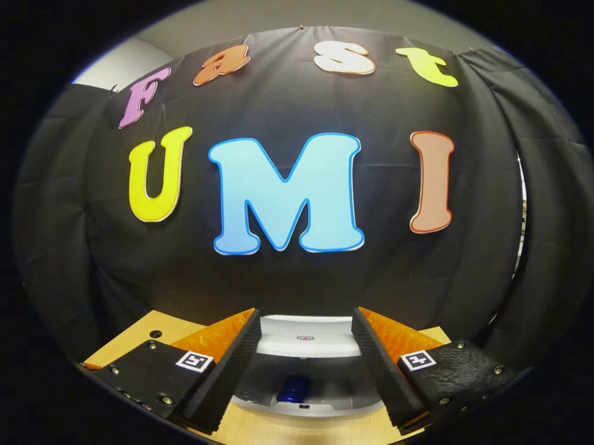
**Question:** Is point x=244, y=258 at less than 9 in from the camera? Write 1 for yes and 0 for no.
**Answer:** 0

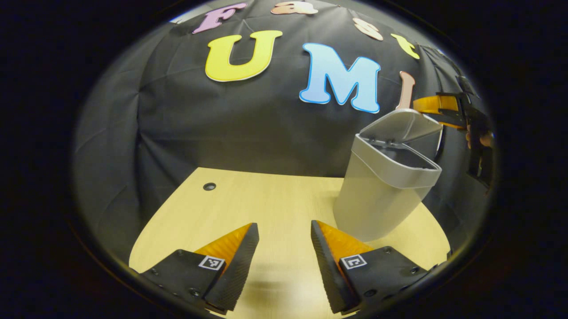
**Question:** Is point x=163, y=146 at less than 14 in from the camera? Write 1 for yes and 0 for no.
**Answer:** 0

